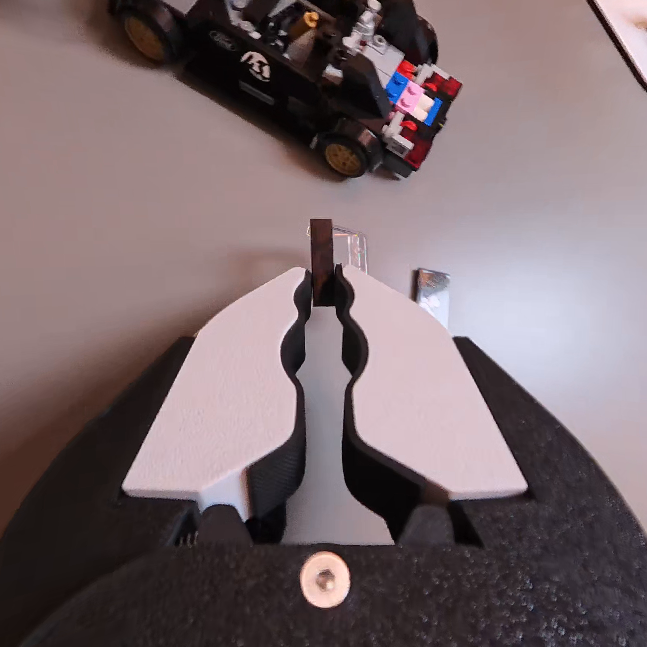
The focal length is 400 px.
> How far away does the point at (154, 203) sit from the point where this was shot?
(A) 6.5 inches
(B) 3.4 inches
A
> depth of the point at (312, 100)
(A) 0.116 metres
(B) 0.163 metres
B
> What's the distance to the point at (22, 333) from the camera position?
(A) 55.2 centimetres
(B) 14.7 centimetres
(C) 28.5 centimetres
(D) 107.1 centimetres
B
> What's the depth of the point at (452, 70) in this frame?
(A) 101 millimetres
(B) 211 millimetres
B
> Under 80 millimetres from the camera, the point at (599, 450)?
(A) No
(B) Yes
A
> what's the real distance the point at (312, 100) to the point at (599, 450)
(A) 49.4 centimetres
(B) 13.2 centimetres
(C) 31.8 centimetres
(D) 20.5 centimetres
D
